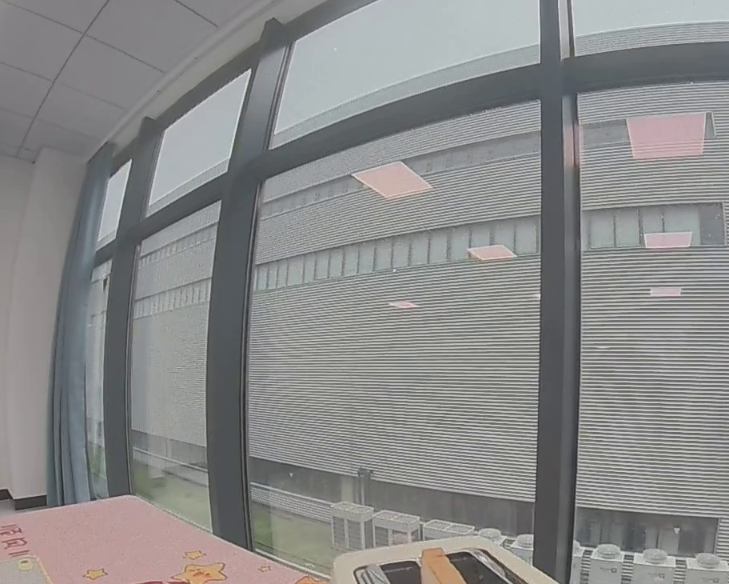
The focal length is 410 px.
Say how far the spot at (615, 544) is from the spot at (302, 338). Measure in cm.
about 136.4cm
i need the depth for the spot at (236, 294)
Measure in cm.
about 200.3cm
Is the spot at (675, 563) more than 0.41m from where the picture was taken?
yes
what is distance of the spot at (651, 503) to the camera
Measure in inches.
about 30.7in
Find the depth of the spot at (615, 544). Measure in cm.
about 80.8cm
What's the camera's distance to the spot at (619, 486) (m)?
about 0.842m
